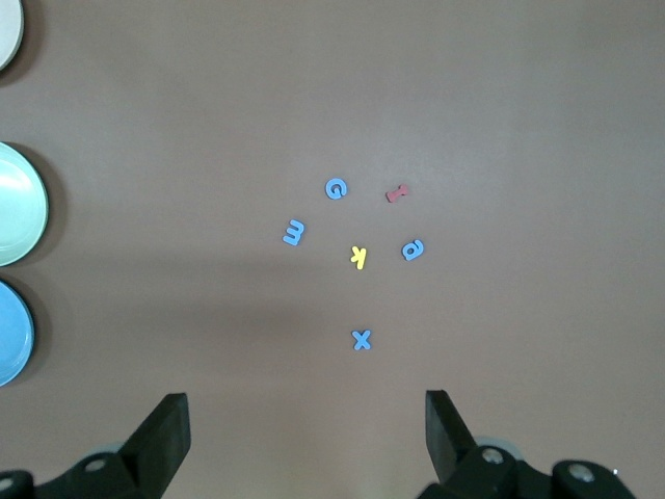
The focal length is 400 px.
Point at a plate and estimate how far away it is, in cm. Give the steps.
Location: (24, 202)
Opposite edges: (23, 158), (23, 256)
Span in pixels = 256 - 158 = 98 px
Physical span ~ 15.1 cm
Distance = focal length * physical span / span in pixels = 400 * 15.1 / 98 = 61.6 cm
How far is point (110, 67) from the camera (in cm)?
61.2
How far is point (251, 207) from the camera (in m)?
0.63
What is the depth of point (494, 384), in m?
0.66
